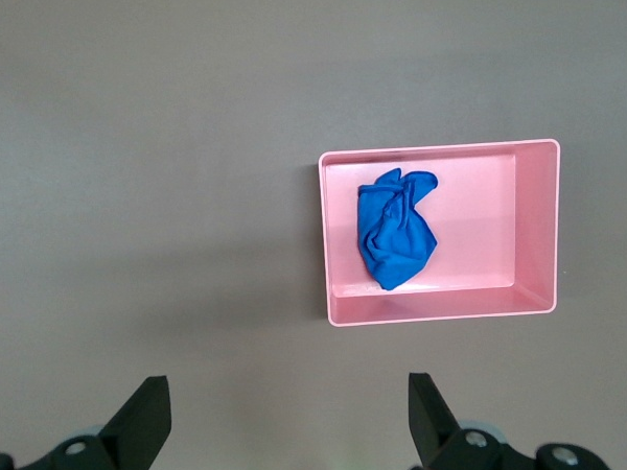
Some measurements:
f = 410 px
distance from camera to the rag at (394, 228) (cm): 61.9
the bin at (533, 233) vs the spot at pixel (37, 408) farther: spot at pixel (37, 408)
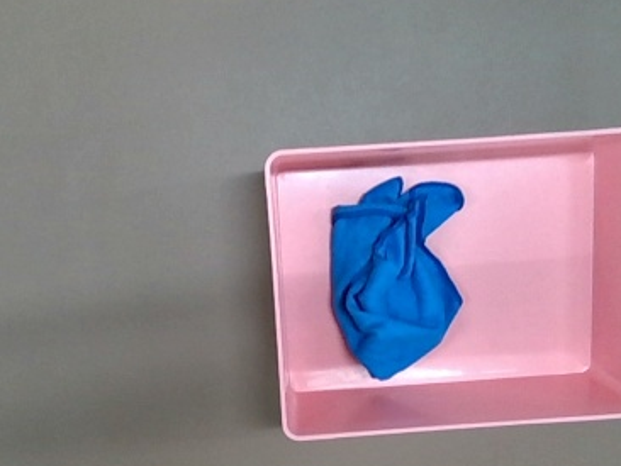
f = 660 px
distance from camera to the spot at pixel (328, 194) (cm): 62.7
